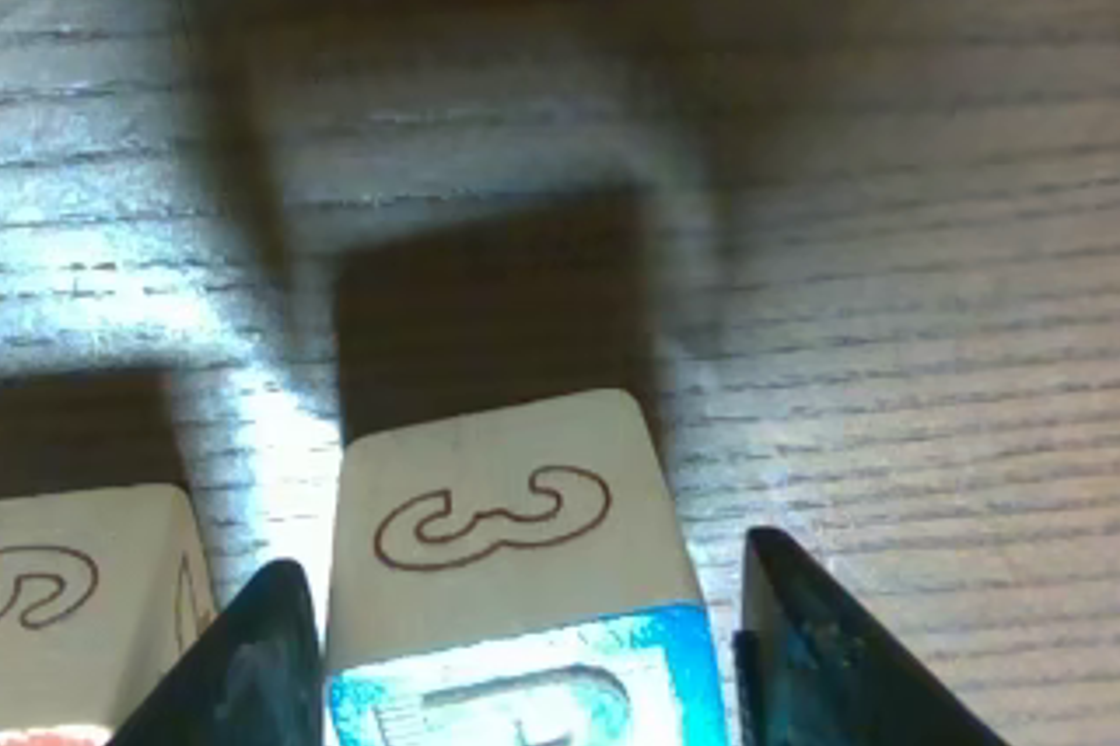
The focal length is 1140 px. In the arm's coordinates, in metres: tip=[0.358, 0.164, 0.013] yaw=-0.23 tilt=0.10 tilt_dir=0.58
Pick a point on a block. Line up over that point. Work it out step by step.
Block: at (526, 705)
Spot straight below the gripper: (493, 646)
Gap right in the image ≈ 0.002 m
Gap up in the image ≈ 0.000 m
Image right, in the arm's axes = (cos(yaw), sin(yaw)) = (cos(-0.23), sin(-0.23)) = (0.974, -0.228)
Image up, in the arm's axes = (-sin(yaw), cos(yaw)) = (0.228, 0.974)
Move = gap right · image right + gap up · image up = 0.002 · (0.974, -0.228) + 0.000 · (0.228, 0.974) = (0.002, 0.000) m
Goal = tip + move = (0.358, 0.164) + (0.002, 0.000) = (0.360, 0.164) m
Distance to move = √(0.002² + 0.000²) = 0.002 m
Lined up to begin with (within 0.02 m)? 0.002 < 0.02, so yes
